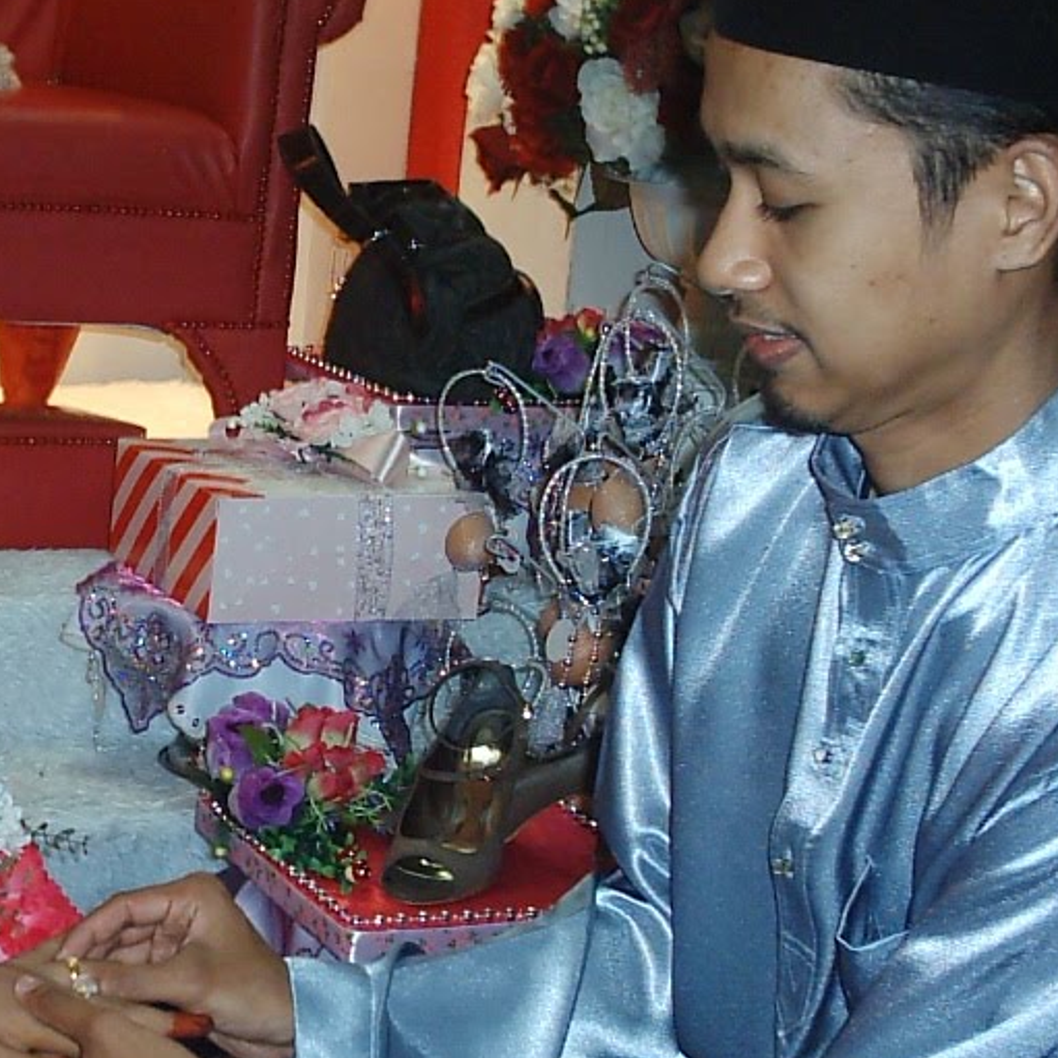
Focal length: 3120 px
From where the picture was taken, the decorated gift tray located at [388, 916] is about 6.0 ft away.
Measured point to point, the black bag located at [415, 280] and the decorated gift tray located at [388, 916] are 2.0 ft apart.
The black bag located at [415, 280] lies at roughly 7.5 ft from the camera.
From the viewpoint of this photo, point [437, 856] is 6.1 ft away.
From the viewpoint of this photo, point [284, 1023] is 4.8 ft away.
